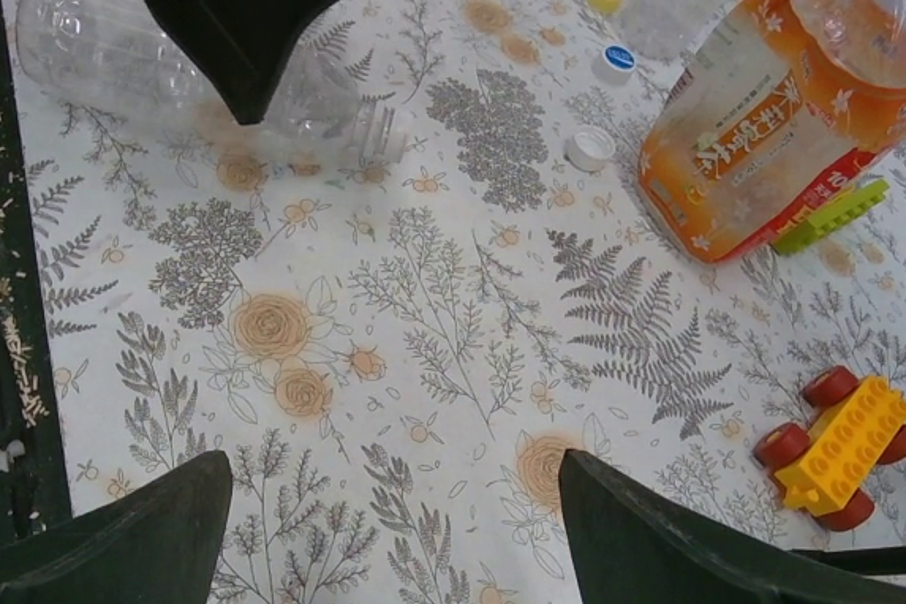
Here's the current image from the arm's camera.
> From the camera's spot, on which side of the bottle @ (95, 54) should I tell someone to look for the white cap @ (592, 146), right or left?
right
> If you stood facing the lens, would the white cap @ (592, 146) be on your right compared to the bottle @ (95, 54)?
no
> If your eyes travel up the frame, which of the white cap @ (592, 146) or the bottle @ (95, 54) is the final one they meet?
the bottle
